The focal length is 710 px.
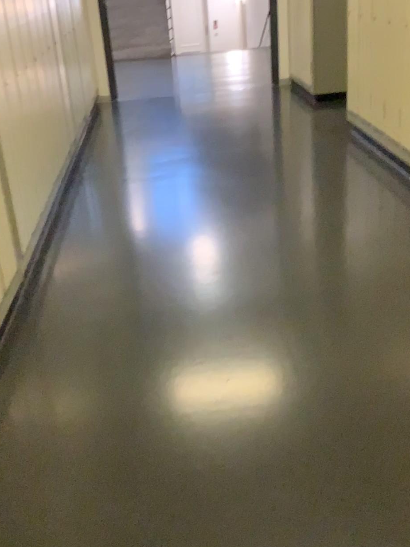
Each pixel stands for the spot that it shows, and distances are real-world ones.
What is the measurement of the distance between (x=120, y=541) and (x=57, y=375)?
0.96 metres

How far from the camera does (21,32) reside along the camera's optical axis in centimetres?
398

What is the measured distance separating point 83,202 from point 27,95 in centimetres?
96

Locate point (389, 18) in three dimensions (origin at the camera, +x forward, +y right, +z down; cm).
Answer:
(471, 124, -171)

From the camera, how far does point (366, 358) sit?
2.74 m

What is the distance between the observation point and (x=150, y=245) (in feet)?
13.2

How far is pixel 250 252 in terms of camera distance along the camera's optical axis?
12.5 feet

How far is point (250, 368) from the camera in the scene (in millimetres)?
2741

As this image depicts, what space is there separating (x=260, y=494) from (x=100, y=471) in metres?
0.51

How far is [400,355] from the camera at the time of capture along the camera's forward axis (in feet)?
8.97

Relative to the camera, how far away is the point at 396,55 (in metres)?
4.64

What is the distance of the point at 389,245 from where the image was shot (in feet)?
12.3

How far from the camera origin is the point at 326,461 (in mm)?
2211

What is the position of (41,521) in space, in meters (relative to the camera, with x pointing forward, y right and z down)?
(2.07, -0.47, 0.71)

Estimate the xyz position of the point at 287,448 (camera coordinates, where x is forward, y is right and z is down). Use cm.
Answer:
(229, 26, 56)

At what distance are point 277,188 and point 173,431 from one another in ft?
8.75

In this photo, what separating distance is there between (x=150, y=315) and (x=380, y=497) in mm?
1459
